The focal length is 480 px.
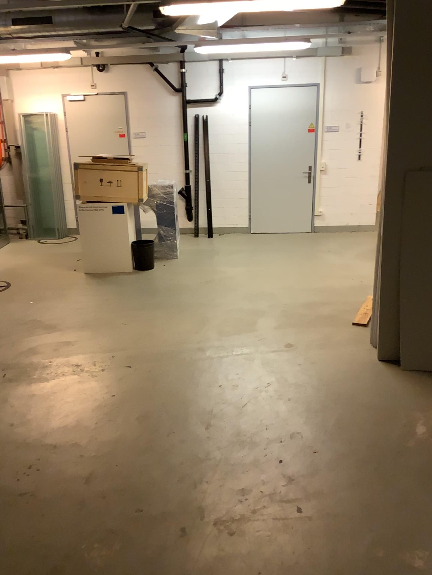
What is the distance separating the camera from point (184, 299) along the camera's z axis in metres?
4.97

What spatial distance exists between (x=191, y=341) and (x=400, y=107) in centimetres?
233

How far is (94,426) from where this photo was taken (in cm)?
282

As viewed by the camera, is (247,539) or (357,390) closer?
(247,539)

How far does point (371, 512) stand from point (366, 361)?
150 centimetres

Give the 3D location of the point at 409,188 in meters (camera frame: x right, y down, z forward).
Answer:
(1.35, -0.64, 3.31)

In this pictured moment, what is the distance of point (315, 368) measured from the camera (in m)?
3.42

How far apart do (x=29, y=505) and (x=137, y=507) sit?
0.51 m

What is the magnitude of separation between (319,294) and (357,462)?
2649 millimetres

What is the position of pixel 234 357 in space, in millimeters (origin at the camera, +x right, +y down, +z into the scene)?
(145, 583, 3658)

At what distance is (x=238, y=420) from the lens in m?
2.85

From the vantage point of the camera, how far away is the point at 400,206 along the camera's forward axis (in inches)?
132

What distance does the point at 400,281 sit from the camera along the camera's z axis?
11.2ft

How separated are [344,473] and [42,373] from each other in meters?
2.21

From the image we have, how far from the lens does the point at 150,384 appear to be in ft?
10.8

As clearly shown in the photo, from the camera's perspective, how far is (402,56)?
316 centimetres

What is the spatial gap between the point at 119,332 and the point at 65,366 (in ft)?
2.25

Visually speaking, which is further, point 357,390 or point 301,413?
point 357,390

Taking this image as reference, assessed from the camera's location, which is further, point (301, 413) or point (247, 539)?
point (301, 413)

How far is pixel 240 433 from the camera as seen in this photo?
8.91ft

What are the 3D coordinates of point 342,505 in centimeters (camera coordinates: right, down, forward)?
(57, 102, 216)

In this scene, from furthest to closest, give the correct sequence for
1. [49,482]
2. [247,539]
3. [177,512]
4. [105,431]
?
[105,431] → [49,482] → [177,512] → [247,539]

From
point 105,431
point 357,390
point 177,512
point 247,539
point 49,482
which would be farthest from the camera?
point 357,390
